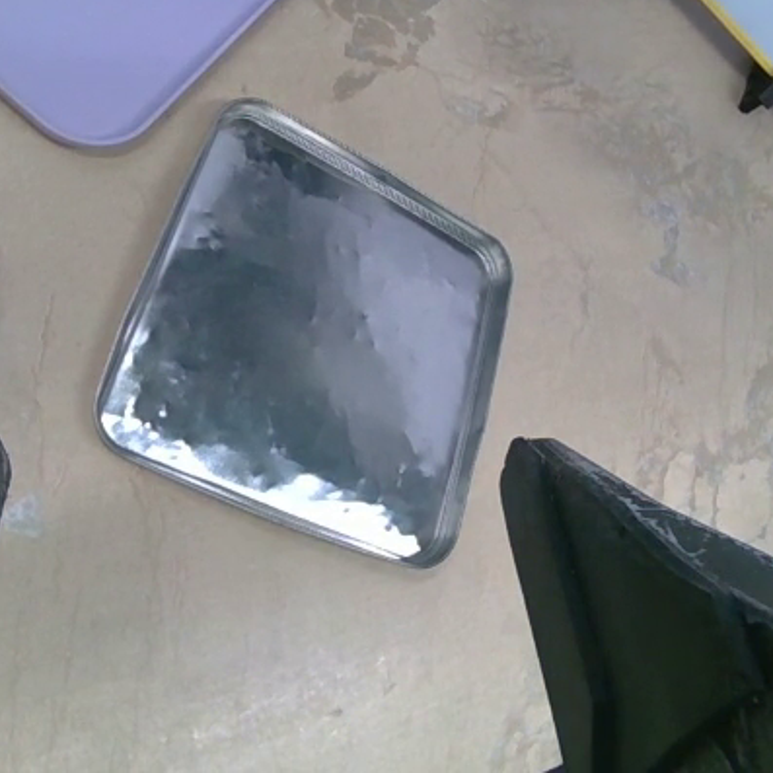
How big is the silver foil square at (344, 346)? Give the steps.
Actual span ≈ 19.1 cm
Opposite edges: (150, 261), (487, 409)
Span in pixels = √((487 − 150)² + (409 − 261)²) = 368 px
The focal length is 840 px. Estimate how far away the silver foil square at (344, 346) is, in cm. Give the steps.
Distance = focal length × actual span ÷ span in pixels = 840 × 19.1 ÷ 368 = 43.6 cm
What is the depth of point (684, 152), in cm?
57.2
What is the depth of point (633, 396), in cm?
50.0
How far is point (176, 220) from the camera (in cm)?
39.0
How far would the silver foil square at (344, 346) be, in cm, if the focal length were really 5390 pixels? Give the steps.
Distance = focal length × actual span ÷ span in pixels = 5390 × 19.1 ÷ 368 = 279.8 cm
